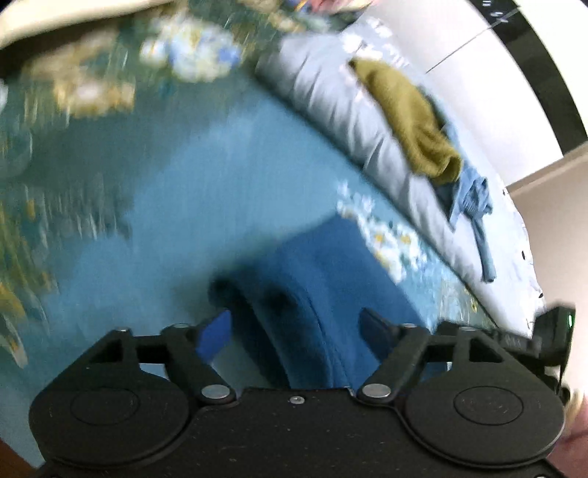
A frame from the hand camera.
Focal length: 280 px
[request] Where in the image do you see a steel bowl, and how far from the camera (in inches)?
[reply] no steel bowl in view
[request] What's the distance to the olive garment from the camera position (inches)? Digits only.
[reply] 19.6
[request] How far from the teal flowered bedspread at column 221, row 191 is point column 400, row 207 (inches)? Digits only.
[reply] 13.6
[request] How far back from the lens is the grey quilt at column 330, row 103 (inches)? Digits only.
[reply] 15.8
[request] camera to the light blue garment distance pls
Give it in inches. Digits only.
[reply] 22.8
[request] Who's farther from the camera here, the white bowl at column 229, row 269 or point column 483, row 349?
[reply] white bowl not found
